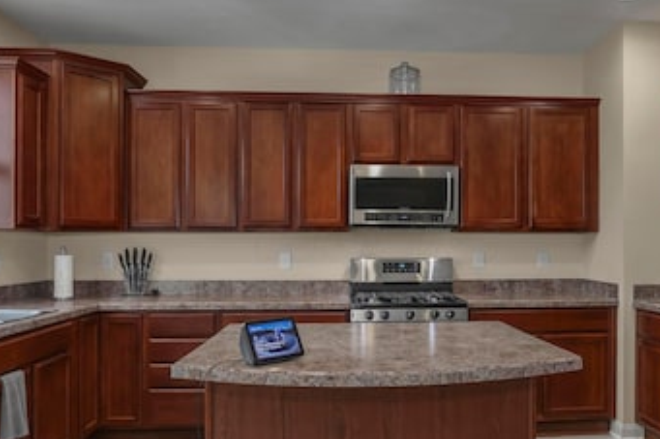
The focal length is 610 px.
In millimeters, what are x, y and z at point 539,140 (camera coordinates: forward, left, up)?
(4472, -1574, 591)

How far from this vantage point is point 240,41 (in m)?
4.70

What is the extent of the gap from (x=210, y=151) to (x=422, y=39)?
177cm

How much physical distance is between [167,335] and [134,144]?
4.64ft

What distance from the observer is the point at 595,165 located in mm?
4459

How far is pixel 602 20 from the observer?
4.09 m

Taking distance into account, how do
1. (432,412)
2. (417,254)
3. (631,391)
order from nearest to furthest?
(432,412), (631,391), (417,254)

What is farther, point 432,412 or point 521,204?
point 521,204

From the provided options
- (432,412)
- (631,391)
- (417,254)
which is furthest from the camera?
(417,254)

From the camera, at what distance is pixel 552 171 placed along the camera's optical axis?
14.7 ft

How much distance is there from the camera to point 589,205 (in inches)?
175

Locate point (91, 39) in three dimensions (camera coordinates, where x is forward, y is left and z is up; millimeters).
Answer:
(4733, 1747, 1330)

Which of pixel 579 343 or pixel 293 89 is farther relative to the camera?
pixel 293 89

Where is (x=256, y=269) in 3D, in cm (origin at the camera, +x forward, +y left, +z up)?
(480, 56, -40)

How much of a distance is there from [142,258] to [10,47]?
1.66 m

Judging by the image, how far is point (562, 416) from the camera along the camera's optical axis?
4052 millimetres

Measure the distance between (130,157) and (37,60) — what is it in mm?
839

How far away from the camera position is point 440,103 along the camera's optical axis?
4.48 m

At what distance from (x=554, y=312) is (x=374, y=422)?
2358 mm

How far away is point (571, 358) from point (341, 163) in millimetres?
2771

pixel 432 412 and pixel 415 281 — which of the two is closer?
pixel 432 412

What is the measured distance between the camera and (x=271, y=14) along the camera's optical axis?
412 centimetres

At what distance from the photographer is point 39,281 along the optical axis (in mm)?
4669
